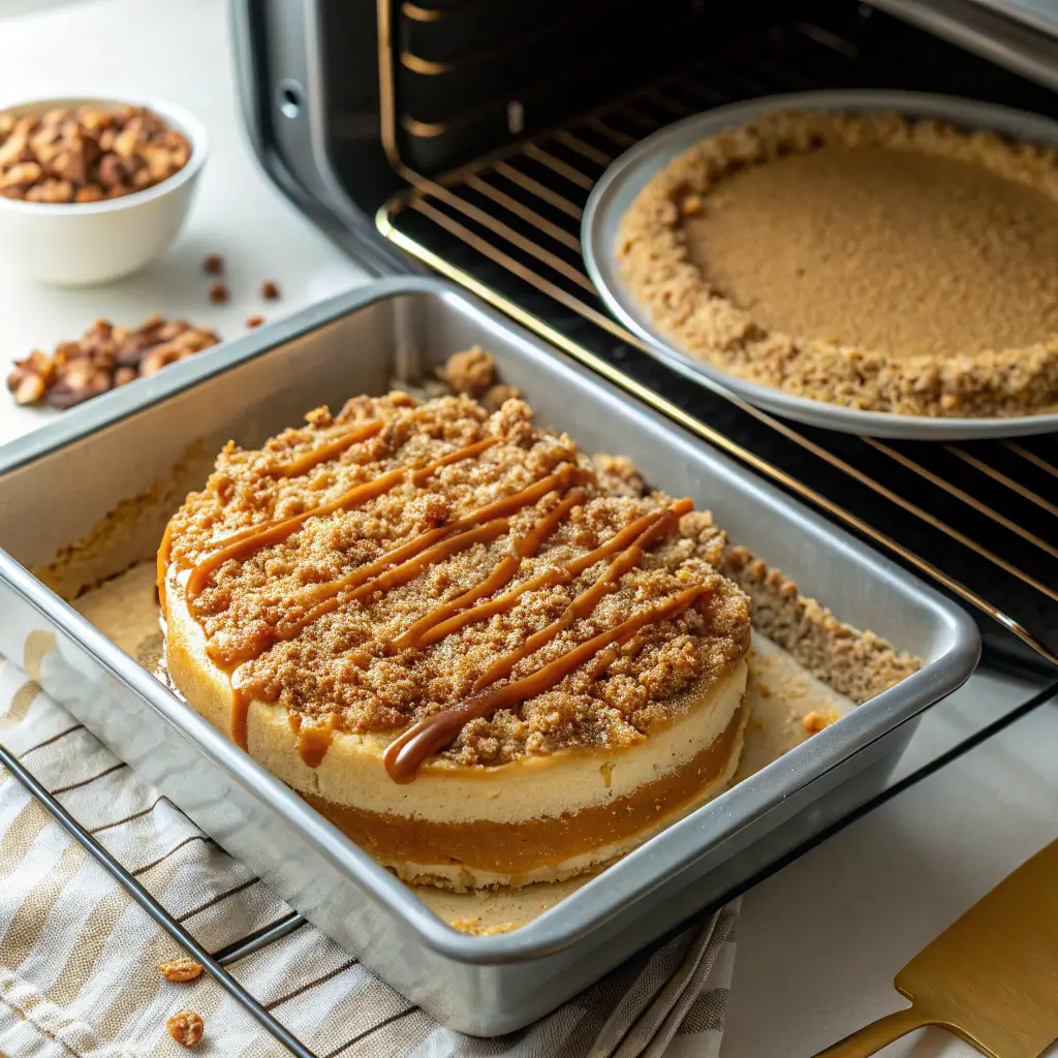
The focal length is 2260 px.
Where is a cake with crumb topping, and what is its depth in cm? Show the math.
Location: (459, 636)
Edge pixels: (167, 531), (739, 743)
Apparent size = √((739 - 167)² + (743 - 531)²) = 610 px
True size ≈ 19.5 cm
Distance = focal length × true size / apparent size = 2260 × 19.5 / 610 = 72.2 cm
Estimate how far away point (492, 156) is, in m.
0.988
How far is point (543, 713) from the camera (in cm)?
69.2
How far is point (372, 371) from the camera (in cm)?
88.0
